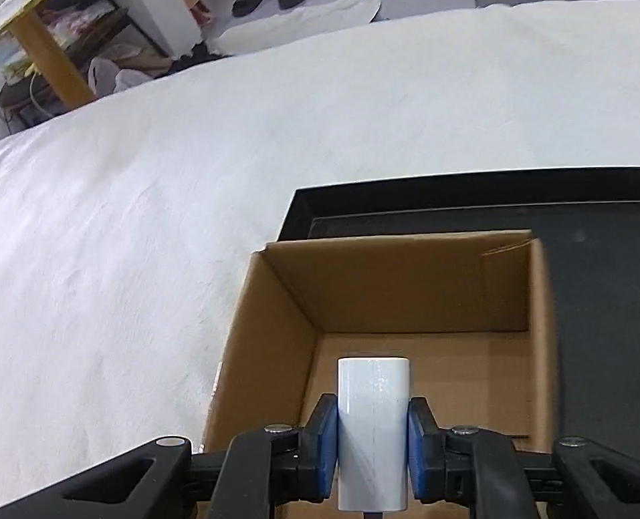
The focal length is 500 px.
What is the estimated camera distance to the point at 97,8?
1448 mm

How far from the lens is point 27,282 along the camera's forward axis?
565 millimetres

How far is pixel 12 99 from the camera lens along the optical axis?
1.376 meters

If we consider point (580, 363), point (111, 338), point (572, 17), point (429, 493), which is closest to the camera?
point (429, 493)

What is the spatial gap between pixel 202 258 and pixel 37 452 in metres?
0.247

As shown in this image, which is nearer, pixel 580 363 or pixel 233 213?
pixel 580 363

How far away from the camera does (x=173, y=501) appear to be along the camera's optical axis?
0.253ft

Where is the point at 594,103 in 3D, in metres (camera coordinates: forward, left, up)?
(0.391, -0.246, 0.148)

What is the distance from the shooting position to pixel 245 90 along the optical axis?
614mm

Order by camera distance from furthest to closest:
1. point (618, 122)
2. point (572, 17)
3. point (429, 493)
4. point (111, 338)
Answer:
point (572, 17) > point (111, 338) > point (618, 122) > point (429, 493)

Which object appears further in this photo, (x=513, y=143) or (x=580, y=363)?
(x=513, y=143)

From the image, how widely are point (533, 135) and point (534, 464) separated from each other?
0.374 metres

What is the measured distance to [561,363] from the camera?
0.274 meters

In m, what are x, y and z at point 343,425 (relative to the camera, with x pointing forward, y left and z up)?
(0.121, -0.005, -0.042)

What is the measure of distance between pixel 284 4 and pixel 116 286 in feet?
5.613

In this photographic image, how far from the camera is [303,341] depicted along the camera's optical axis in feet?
1.033

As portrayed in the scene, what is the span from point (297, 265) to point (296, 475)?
0.633 ft

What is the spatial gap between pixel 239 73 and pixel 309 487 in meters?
0.641

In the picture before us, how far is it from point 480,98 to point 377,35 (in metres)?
0.204

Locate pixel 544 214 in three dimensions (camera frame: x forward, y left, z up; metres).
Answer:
(0.337, -0.162, 0.034)

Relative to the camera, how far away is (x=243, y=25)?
6.005ft

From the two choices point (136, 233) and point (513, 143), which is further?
point (136, 233)

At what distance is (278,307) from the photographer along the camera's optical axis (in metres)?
0.292
